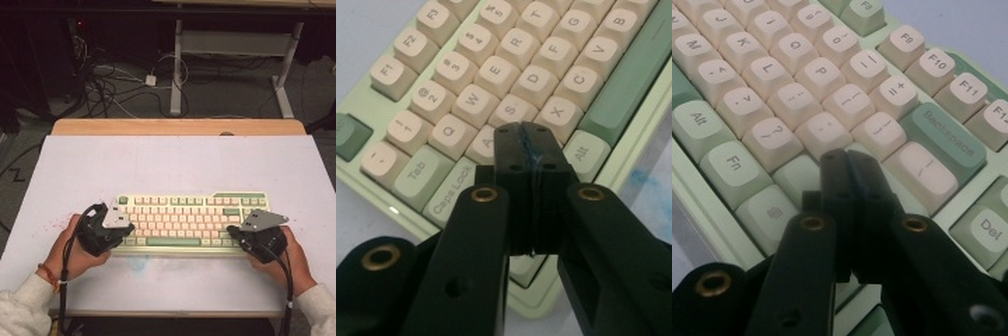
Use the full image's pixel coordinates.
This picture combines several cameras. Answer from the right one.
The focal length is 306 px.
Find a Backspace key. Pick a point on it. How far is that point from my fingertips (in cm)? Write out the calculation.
Where the fingertips would meet: at (843, 185), depth: about 11.2 cm
Backspace key: at (948, 142), depth: about 12.3 cm
Forward = object depth - fingertip depth = 12.3 - 11.2 = 1.1 cm
Right of the fingertips: about 4.3 cm
Down from the fingertips: about -1.7 cm
Straight-line distance = sqrt(forward^2 + right^2 + down^2) = sqrt(1.1^2 + 4.3^2 + (-1.7)^2) = 4.8 cm
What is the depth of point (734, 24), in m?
0.142
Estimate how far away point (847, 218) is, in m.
0.077
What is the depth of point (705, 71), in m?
0.124
